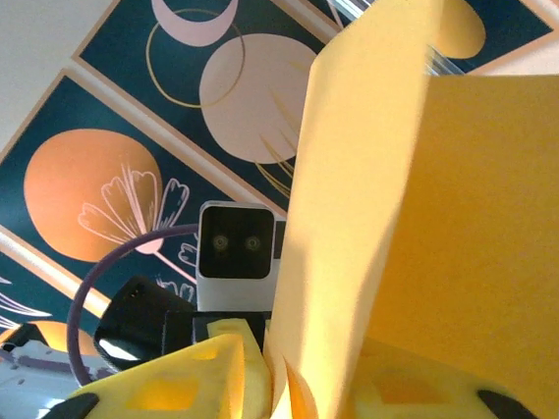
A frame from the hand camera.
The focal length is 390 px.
Give me the depth of point 155,6. (Unit: centimeters) No need to be exact.
69 centimeters

Need the camera-distance difference: point 111,316 minus point 230,366. (Unit: centimeters) No need to be exact.
18 centimeters

Give me the direct distance from point 182,136 to point 323,402. (Unit: centimeters) No need to be exact.
70 centimeters

Depth of point 323,402 from the viewer, in centimeters? No need to be exact.
8 centimeters

What distance separates point 108,203 from the camera, in centimeters? No need to be exact.
72 centimeters

